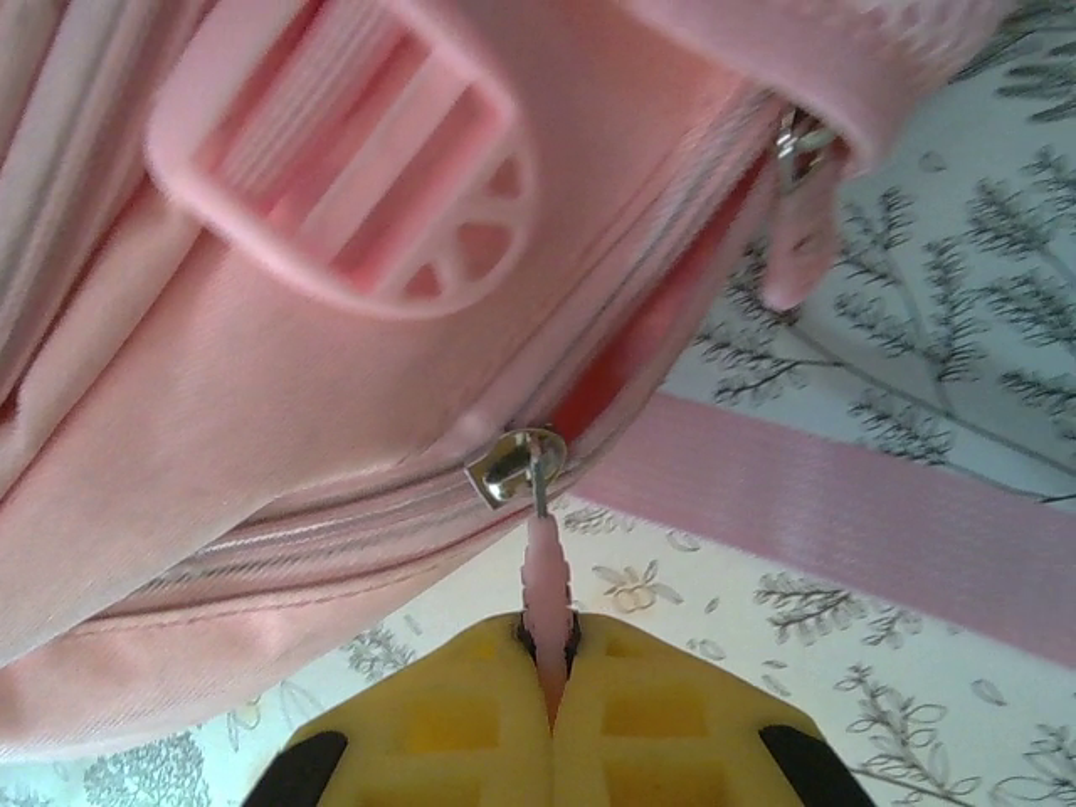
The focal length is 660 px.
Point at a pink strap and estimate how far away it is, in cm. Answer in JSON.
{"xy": [950, 547], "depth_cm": 12.2}
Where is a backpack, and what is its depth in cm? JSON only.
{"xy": [348, 261], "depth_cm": 7.3}
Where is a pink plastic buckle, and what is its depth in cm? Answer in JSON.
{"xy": [342, 135], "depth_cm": 6.9}
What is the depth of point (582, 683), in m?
0.071
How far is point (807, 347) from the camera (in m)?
0.129
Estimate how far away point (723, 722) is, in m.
0.064
